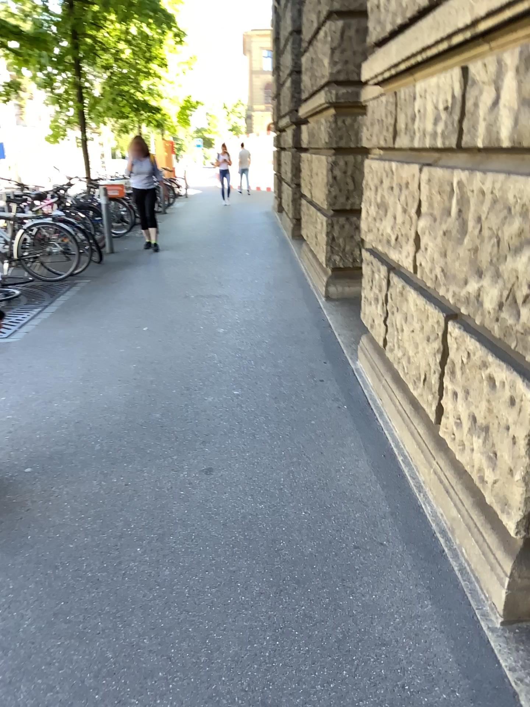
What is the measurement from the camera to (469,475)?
1909 millimetres

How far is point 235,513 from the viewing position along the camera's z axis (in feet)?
7.62

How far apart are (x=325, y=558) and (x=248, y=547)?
0.28 meters

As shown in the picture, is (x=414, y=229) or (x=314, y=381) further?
(x=314, y=381)

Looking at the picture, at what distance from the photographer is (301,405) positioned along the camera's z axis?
324 cm

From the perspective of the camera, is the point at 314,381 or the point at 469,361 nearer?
the point at 469,361

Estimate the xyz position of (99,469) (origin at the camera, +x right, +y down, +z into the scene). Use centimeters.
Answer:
(-76, 54, 268)

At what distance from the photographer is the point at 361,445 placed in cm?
279

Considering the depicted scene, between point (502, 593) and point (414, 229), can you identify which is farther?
point (414, 229)

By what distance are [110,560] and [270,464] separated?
33.5 inches

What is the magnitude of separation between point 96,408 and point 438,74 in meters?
2.39

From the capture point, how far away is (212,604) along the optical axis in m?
1.86

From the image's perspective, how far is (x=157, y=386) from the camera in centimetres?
360

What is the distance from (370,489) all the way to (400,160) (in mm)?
1437

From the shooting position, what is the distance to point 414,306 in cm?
247

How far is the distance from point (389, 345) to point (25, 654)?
206cm

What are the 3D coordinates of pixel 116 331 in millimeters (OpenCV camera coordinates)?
(-1205, -160, 4723)

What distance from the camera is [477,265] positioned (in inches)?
69.9

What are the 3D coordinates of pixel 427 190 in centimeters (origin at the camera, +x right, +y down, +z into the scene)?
(61, -61, 222)

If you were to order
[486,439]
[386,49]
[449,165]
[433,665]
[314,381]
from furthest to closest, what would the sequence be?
[314,381] → [386,49] → [449,165] → [486,439] → [433,665]

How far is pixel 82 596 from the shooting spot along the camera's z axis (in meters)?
1.93

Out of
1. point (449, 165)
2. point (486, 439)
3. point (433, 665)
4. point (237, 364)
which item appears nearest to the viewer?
point (433, 665)

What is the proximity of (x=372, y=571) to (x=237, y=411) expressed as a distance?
4.62 ft
